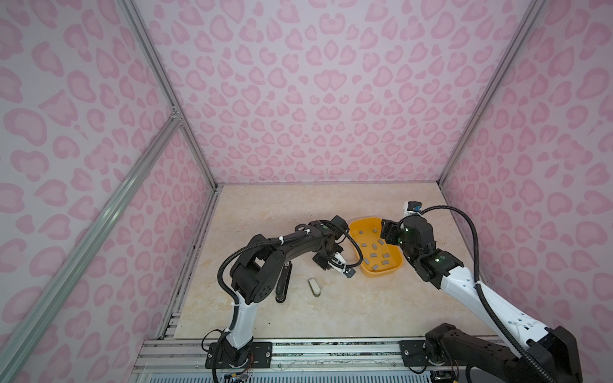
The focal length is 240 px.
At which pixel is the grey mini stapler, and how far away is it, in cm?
(314, 285), 86.0 cm
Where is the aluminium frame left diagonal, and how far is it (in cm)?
(175, 120), 91.5 cm
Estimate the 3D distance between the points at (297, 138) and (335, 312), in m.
0.732
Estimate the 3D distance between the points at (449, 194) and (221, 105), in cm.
114.1
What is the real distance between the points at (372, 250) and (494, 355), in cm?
52.6
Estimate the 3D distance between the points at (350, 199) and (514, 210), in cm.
62.8
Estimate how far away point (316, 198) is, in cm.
117.9
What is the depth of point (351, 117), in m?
1.000
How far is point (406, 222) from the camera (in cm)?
61.9
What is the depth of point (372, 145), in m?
1.104
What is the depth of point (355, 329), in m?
0.803
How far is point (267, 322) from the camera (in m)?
0.811
